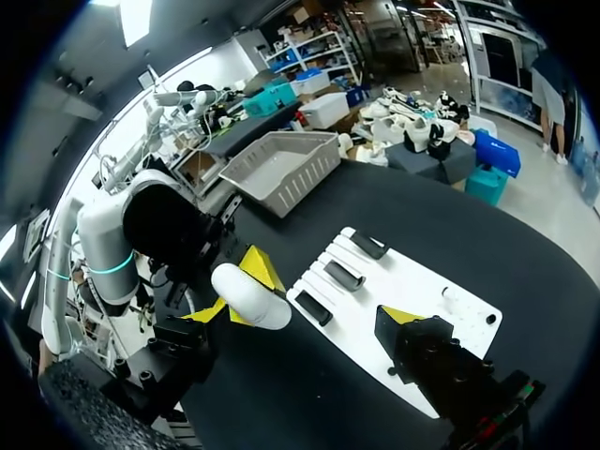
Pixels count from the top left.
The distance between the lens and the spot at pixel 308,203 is 433mm.
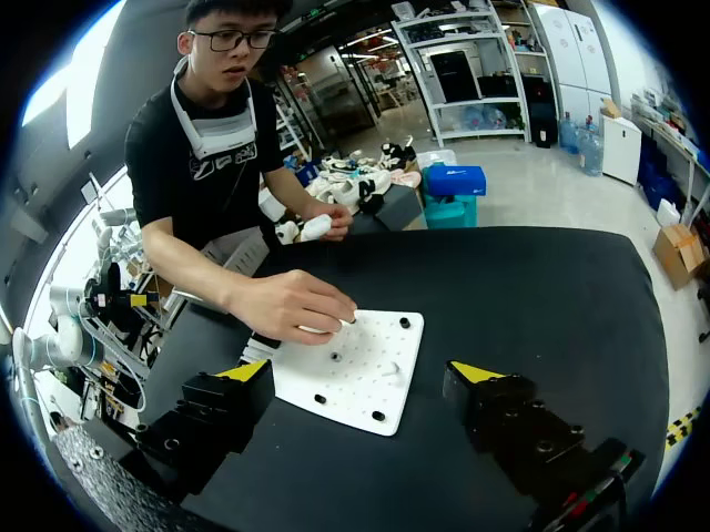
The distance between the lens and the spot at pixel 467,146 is 2281mm.
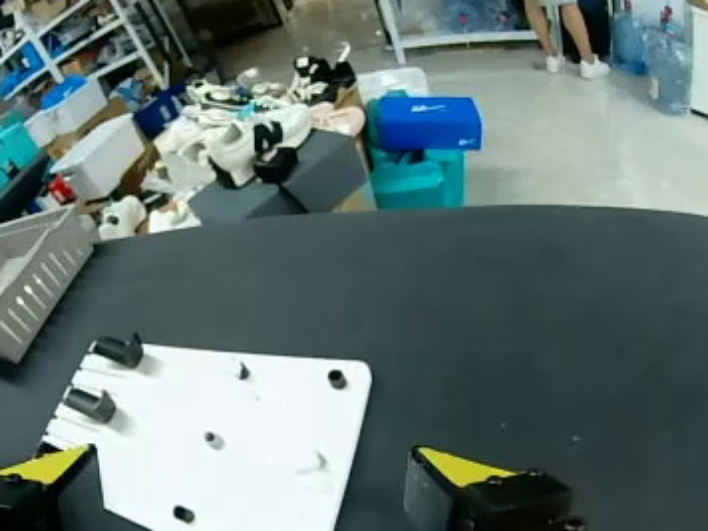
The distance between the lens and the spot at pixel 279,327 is 351mm.
